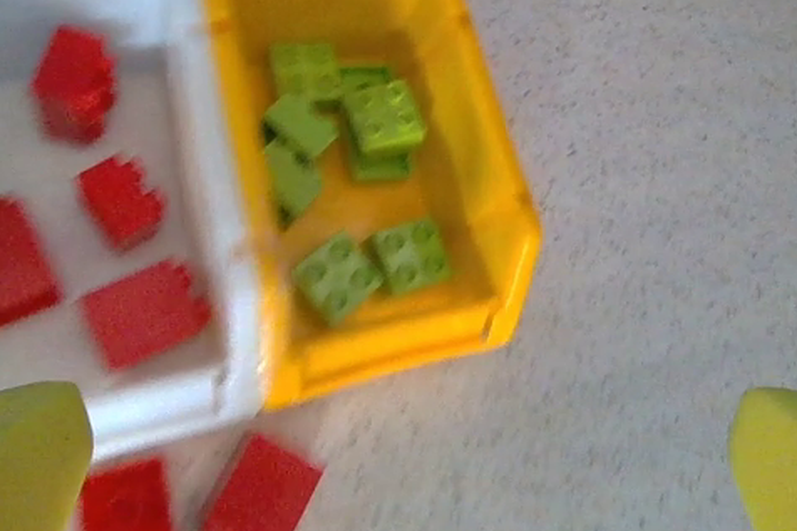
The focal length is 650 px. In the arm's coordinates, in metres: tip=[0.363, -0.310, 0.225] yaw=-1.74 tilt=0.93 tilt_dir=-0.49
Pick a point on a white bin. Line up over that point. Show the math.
White bin: at (218, 257)
Spot straight below the gripper: (219, 435)
Error right in the picture ≈ -0.015 m
Error up in the picture ≈ 0.058 m
Picture right, in the arm's axes = (cos(yaw), sin(yaw)) = (cos(-1.74), sin(-1.74)) = (-0.168, -0.986)
Picture up, in the arm's axes = (-sin(yaw), cos(yaw)) = (0.986, -0.168)
Move = error right × picture right + error up × picture up = -0.015 × (-0.168, -0.986) + 0.058 × (0.986, -0.168) = (0.060, 0.005) m
New position = tip + move = (0.363, -0.310) + (0.060, 0.005) = (0.423, -0.305) m
Length of the move = √(0.060² + 0.005²) = 0.060 m
Lined up before the move (within 0.02 m)? 0.060 ≥ 0.02, so no
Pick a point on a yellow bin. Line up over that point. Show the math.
Yellow bin: at (498, 190)
Spot straight below the gripper: (219, 435)
Error right in the picture ≈ 0.099 m
Error up in the picture ≈ 0.101 m
Picture right, in the arm's axes = (cos(yaw), sin(yaw)) = (cos(-1.74), sin(-1.74)) = (-0.168, -0.986)
Picture up, in the arm's axes = (-sin(yaw), cos(yaw)) = (0.986, -0.168)
Move = error right × picture right + error up × picture up = 0.099 × (-0.168, -0.986) + 0.101 × (0.986, -0.168) = (0.083, -0.115) m
New position = tip + move = (0.363, -0.310) + (0.083, -0.115) = (0.446, -0.425) m
Length of the move = √(0.083² + (-0.115)²) = 0.142 m
Lined up before the move (within 0.02 m)? 0.142 ≥ 0.02, so no
